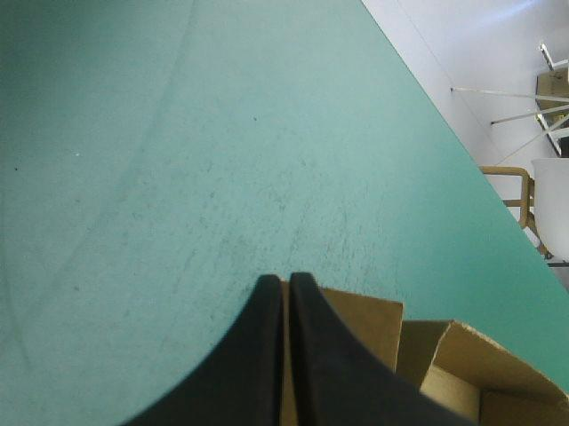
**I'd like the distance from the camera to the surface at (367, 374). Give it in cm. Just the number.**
7.1

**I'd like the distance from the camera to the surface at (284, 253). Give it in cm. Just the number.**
37.9

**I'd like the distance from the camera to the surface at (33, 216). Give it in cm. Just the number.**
25.1

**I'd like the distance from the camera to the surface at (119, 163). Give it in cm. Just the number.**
29.0

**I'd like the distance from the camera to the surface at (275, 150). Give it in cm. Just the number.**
39.2

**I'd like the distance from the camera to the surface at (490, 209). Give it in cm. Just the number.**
70.5

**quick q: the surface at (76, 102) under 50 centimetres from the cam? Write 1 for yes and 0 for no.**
1

